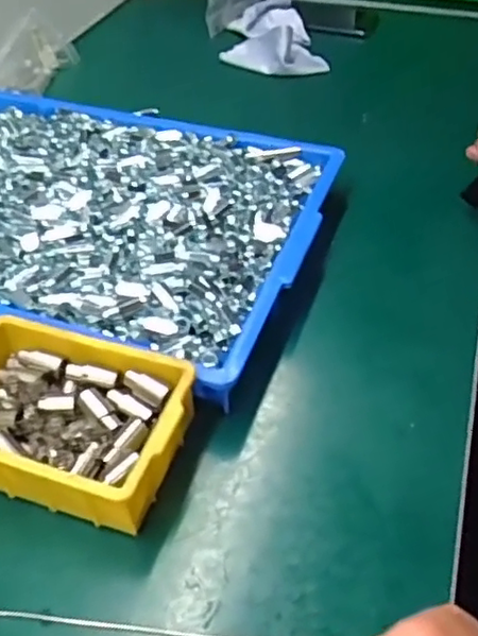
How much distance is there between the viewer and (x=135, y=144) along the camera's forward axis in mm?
607

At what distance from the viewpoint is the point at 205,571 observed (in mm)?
386

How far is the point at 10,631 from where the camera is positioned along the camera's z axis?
36.6 cm

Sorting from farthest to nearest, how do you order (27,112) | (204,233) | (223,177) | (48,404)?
(27,112) > (223,177) > (204,233) > (48,404)

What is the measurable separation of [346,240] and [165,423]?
13.68 inches

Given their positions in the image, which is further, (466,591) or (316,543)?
(466,591)

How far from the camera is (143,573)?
385 mm

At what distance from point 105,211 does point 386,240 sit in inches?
10.82

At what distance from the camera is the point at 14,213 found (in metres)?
0.54

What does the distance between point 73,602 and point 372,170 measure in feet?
1.66

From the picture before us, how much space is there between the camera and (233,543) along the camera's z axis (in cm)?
39.8

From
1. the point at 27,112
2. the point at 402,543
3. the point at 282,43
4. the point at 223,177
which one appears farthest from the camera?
the point at 282,43

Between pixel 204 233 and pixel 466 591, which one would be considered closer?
pixel 204 233

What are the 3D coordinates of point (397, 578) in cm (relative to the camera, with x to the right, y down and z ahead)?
(8.8, 14.4, 37.4)

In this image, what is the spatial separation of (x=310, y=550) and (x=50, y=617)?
148 mm

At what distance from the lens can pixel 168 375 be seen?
0.42 metres

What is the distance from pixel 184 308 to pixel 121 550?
0.17 metres

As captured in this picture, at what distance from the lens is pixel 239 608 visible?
0.37 m

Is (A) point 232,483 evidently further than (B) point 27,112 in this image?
No

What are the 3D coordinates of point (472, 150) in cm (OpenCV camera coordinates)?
(19.5, -14.0, 54.3)

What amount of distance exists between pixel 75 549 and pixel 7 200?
0.29m

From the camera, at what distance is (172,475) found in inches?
16.76

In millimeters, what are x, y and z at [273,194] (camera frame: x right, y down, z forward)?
(30, -106, 565)
